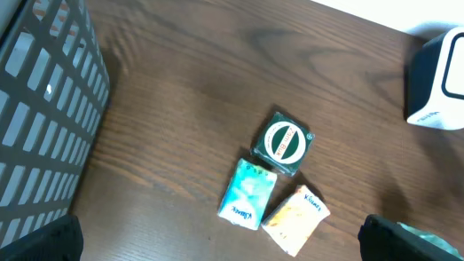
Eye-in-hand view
Seen through the back of a slide of this image, which side holds the white barcode scanner, right or left?
=> left
For the white barcode scanner to have a smaller x coordinate than the mint packet located at (253, 181), which way must the x-axis increase across the image: left or right?
=> left
Sorting by position in the frame with the lowest in the image listed first, which of the mint packet located at (253, 181) or the white barcode scanner comes first?
=> the mint packet
Where, left or right, would the basket located at (22, 80) be in a top-bottom flipped copy of the picture?
=> left
Would pulling the basket located at (22, 80) to the left bring it closer to the centre of the photo?
=> no
